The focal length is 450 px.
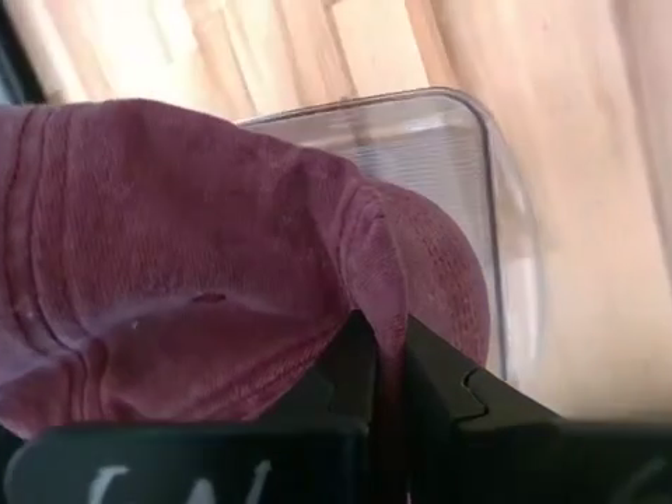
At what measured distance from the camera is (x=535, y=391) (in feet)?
0.931

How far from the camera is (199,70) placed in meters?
0.310

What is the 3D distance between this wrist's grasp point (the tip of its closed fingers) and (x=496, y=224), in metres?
0.180

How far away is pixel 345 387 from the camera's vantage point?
68mm

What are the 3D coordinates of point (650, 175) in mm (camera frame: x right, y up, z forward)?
(162, 39, 231)

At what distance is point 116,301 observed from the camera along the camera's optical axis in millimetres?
133

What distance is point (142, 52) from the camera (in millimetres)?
325

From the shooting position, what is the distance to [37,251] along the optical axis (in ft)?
0.424

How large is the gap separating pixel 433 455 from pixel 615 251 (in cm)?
22.7

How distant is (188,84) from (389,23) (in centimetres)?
14.7

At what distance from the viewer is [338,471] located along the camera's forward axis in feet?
0.117

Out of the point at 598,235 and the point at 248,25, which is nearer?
the point at 598,235

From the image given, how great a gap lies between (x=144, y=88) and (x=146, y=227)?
247 millimetres

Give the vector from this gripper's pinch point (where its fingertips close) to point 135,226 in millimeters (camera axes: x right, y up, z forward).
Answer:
(-69, 28, 21)

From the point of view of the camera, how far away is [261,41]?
28.7cm

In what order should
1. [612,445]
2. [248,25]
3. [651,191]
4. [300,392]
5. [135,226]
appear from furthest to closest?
[248,25] → [651,191] → [135,226] → [300,392] → [612,445]

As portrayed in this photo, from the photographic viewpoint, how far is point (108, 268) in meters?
0.131

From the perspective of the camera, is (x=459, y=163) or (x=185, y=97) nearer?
(x=459, y=163)

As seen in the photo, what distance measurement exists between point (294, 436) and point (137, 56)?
358mm

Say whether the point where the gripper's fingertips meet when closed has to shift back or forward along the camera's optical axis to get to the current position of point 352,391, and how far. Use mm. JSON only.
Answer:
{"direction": "back", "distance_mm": 42}

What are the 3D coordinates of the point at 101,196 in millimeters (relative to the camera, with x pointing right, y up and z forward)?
(-68, 16, 131)

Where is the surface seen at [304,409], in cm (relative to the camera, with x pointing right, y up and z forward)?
(-0.4, -2.2, 6.2)

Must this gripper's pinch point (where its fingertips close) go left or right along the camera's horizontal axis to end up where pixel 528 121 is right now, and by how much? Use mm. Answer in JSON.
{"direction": "right", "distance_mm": 93}

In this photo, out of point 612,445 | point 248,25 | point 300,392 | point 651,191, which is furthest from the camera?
point 248,25

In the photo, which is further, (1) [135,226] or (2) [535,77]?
(2) [535,77]

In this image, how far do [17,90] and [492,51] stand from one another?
36.3 cm

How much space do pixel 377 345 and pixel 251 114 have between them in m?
0.251
